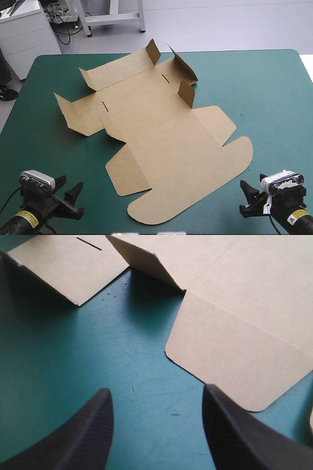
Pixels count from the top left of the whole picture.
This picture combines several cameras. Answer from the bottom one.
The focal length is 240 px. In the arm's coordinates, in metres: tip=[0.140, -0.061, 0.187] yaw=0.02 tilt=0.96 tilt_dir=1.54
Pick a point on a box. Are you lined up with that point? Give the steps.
Box: pixel (243, 308)
Where the gripper would land if lowered vertically: (148, 451)
Error right in the picture ≈ 0.127 m
Error up in the picture ≈ 0.170 m
Picture right, in the arm's axes = (cos(yaw), sin(yaw)) = (cos(0.02), sin(0.02)) = (1.000, 0.020)
Picture up, in the arm's axes = (-sin(yaw), cos(yaw)) = (-0.020, 1.000)
Move = error right × picture right + error up × picture up = 0.127 × (1.000, 0.020) + 0.170 × (-0.020, 1.000) = (0.124, 0.173) m
Target = tip + move = (0.140, -0.061) + (0.124, 0.173) = (0.264, 0.112) m
Length of the move = √(0.124² + 0.173²) = 0.213 m
Lined up (within 0.02 m)? 0.213 ≥ 0.02, so no
